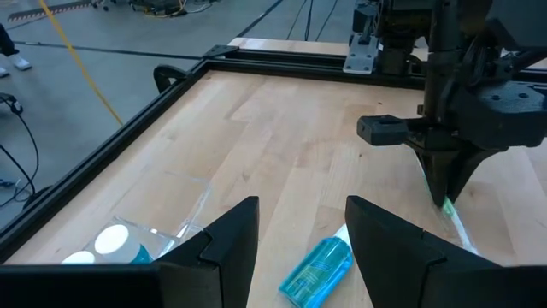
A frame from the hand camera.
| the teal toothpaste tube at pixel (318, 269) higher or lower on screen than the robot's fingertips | lower |
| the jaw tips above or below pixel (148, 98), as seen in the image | below |
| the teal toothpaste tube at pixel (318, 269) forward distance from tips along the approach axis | 3.7 inches |
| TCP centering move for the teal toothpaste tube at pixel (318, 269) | 1.0 inches right, 4.6 inches down |
